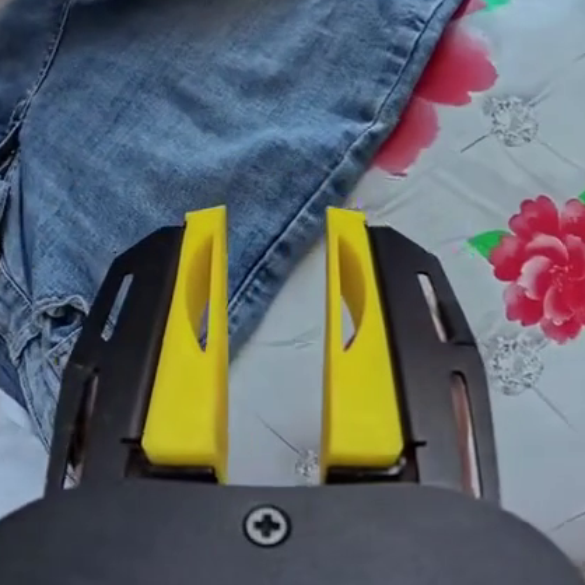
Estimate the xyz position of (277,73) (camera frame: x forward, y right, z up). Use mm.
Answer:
(227, -7, 141)

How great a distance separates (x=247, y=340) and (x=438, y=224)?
0.405ft

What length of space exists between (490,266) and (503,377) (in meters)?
0.056

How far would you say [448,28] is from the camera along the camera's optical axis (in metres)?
0.204

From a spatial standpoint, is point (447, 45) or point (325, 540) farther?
point (447, 45)

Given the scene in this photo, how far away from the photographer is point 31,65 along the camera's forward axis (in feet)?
0.977

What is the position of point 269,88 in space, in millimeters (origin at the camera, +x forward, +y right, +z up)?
(228, -13, 131)

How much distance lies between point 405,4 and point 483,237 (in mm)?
157

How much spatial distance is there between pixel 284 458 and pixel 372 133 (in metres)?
0.187

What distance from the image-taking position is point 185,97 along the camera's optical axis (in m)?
0.245

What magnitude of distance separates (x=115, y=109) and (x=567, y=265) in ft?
1.053

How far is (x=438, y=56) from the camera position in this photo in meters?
0.206

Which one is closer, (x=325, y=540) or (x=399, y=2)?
(x=325, y=540)

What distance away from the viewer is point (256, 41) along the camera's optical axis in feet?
0.766

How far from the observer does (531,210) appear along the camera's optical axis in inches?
7.21

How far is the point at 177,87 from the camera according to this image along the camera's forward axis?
0.812 ft

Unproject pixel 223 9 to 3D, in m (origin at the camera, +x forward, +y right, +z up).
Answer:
(0.245, -0.050, 0.217)

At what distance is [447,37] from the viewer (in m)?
0.205

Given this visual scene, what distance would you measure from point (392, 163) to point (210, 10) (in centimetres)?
19.4

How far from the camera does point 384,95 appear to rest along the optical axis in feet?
0.674
